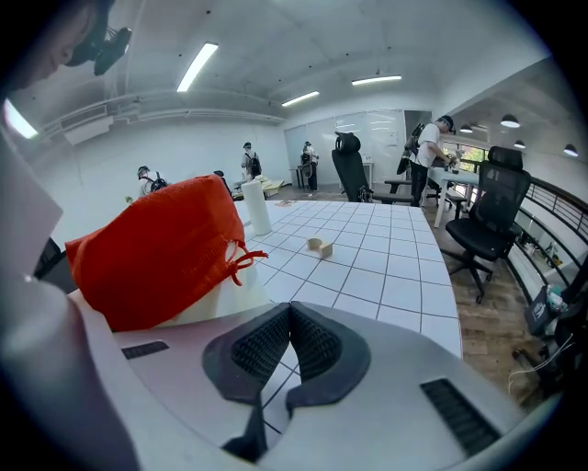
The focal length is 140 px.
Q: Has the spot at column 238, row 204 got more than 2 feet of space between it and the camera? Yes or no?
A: Yes.
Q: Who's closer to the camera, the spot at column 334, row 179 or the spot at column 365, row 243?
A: The spot at column 365, row 243.
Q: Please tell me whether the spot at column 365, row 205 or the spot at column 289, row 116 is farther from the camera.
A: The spot at column 289, row 116.
